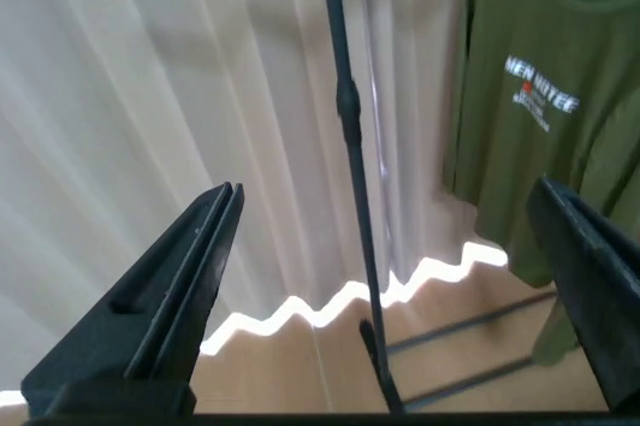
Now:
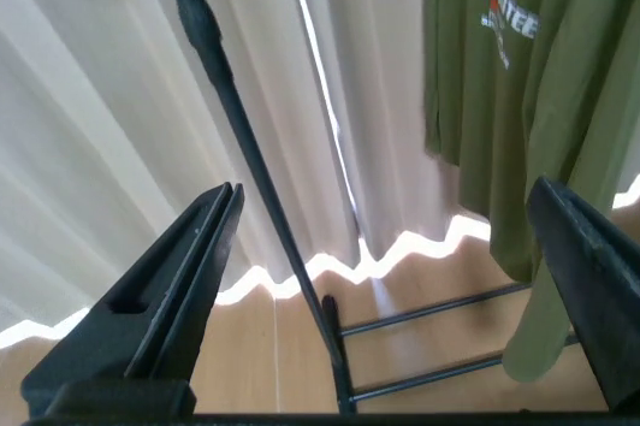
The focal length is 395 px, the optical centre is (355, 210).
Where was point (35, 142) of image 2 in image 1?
[135, 190]
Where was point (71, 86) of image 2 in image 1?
[181, 142]
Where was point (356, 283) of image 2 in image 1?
[385, 307]
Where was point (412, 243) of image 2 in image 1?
[431, 269]
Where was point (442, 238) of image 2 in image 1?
[458, 263]
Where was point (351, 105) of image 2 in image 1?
[399, 153]
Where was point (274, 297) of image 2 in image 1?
[312, 324]
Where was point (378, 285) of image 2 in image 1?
[406, 308]
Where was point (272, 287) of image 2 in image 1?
[309, 314]
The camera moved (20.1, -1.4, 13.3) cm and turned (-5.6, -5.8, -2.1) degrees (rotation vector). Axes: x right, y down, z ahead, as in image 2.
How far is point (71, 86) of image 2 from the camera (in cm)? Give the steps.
Match in image 1: (181, 142)
Lens distortion: small
With the camera's turn undone = (181, 142) rotated by (5.6, 5.8, 2.1) degrees = (227, 99)
Shift in x = 227 - 71 = 156 px
Pixels from centre = 227 - 355 = -128 px
Depth = (focal length * move right - pixels from centre * move ahead) / shift = (395 * 20.1 - (-128) * 13.3) / 156 = (7939.5 - (-1702.4)) / 156 = 9641.9 / 156 = 61.8 cm
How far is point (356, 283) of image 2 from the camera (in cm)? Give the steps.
Match in image 1: (385, 307)
Lens distortion: small
With the camera's turn undone = (385, 307) rotated by (5.6, 5.8, 2.1) degrees = (422, 270)
Shift in x = 422 - 356 = 66 px
Pixels from centre = 422 - 355 = 67 px
Depth = (focal length * move right - pixels from centre * move ahead) / shift = (395 * 20.1 - 67 * 13.3) / 66 = (7939.5 - 891.1) / 66 = 7048.4 / 66 = 106.8 cm
